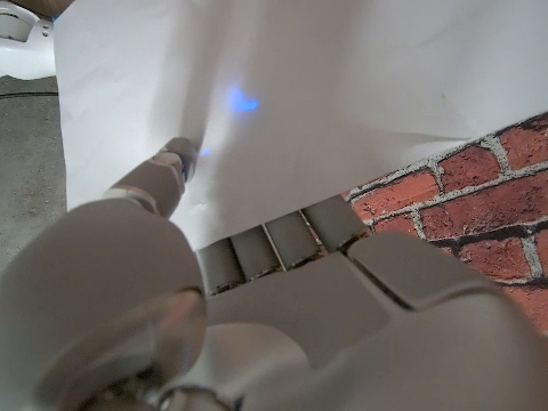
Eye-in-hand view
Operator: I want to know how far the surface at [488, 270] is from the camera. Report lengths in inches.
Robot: 16.9
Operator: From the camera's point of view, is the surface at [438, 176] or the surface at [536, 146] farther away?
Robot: surface at [438, 176]
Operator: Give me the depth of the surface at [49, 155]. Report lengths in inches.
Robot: 28.1
